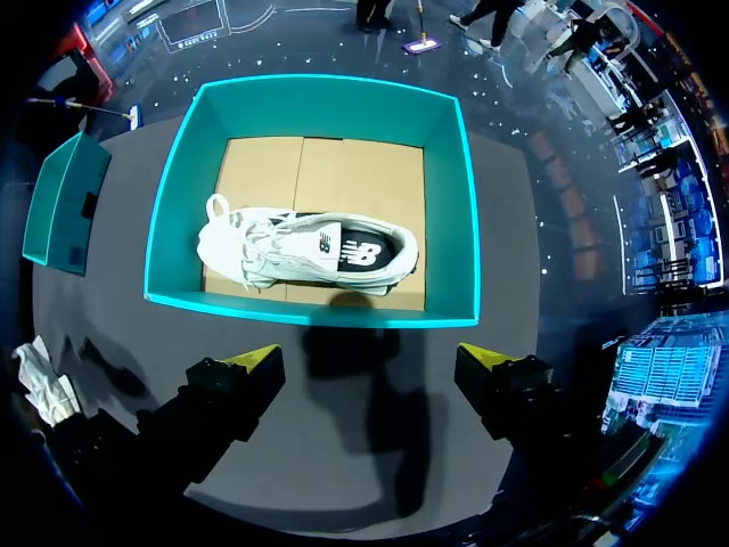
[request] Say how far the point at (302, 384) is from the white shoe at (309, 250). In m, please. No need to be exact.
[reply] 0.21 m
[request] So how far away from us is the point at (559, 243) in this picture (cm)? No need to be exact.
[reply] 45 cm
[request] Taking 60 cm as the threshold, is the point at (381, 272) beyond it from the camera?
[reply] no
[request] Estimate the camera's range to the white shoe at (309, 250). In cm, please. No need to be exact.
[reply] 25 cm
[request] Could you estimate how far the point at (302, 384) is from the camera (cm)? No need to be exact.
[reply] 33 cm
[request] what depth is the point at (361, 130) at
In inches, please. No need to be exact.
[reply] 14 in
